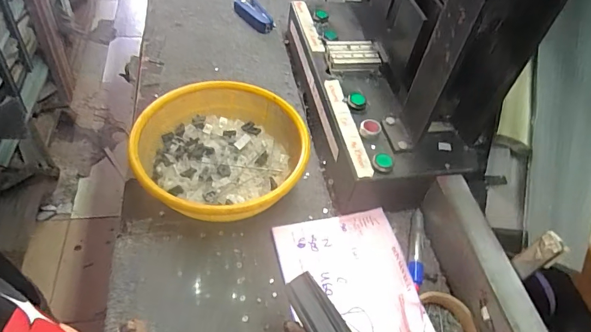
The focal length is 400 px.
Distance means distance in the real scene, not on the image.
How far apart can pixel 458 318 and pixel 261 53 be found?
56.9 cm

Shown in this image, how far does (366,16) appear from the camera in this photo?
758mm

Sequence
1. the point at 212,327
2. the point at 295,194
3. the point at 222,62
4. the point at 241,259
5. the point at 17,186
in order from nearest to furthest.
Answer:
the point at 212,327
the point at 241,259
the point at 295,194
the point at 222,62
the point at 17,186

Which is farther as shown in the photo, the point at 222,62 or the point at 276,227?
the point at 222,62

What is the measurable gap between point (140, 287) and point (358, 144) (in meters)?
0.329

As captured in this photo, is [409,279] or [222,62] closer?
[409,279]

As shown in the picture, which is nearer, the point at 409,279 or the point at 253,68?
the point at 409,279

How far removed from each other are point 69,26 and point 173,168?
138.8cm

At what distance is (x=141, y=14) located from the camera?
2.477 meters

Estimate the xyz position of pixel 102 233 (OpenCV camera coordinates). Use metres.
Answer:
(-0.703, 0.245, 1.456)

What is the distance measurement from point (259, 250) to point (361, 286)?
13.7 centimetres

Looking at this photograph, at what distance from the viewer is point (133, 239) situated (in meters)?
0.504

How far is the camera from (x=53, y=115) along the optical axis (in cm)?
149.3

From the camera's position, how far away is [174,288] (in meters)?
0.475

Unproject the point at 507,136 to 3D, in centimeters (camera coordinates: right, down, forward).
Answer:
(27.1, -3.7, 51.0)

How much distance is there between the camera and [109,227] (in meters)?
1.476

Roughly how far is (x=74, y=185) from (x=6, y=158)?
0.266 m

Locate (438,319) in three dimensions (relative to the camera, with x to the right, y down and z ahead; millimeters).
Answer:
(176, 189, 492)

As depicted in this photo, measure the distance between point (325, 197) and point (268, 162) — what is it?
0.322ft

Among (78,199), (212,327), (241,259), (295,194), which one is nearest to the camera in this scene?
(212,327)

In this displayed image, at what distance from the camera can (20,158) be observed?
131.7 centimetres

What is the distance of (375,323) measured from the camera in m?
0.474

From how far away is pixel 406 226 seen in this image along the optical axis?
0.570 metres
